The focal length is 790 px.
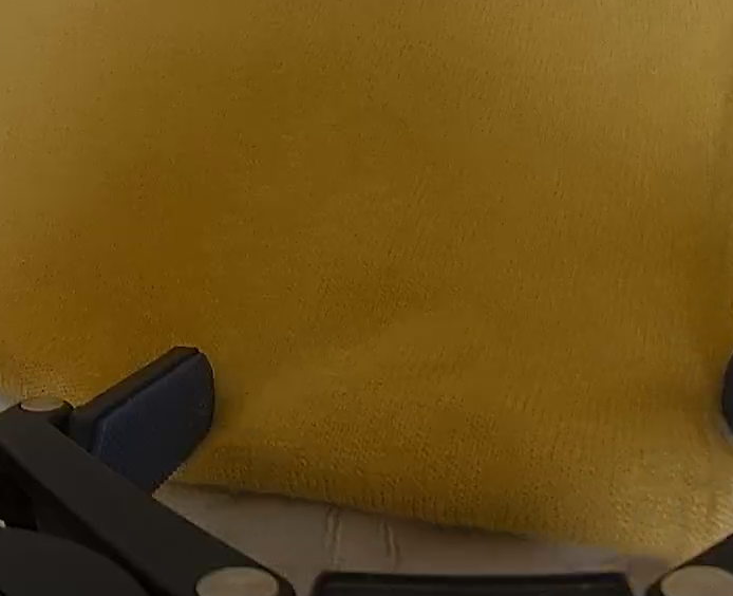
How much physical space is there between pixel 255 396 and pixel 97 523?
0.07 m

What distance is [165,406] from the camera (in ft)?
0.38

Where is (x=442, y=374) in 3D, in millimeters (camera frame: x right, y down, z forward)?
(13, 13, 135)

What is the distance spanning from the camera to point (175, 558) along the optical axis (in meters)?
0.07

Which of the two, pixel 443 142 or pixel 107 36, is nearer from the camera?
pixel 443 142

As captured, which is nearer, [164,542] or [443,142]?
[164,542]

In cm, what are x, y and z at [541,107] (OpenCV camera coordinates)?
(3.8, -4.2, 16.7)

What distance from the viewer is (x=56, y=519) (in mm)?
77

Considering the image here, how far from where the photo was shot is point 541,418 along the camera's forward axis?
0.419 feet

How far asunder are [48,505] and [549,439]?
80 mm

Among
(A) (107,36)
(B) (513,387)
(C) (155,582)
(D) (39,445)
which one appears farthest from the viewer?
(A) (107,36)

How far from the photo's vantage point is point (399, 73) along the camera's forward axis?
0.18 meters

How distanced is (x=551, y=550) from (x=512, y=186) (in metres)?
0.07

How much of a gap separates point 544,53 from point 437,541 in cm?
11.5

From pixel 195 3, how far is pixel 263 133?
0.06 metres

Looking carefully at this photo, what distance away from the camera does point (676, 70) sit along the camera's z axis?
16.9 centimetres

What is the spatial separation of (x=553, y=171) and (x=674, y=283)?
35 mm

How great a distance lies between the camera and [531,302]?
0.14 meters

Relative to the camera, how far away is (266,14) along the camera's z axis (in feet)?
0.66

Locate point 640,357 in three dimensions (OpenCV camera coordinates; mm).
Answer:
(47, 11, 131)

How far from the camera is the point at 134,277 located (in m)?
0.16

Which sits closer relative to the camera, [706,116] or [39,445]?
[39,445]

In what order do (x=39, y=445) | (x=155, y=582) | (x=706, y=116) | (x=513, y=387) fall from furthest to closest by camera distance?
(x=706, y=116) → (x=513, y=387) → (x=39, y=445) → (x=155, y=582)
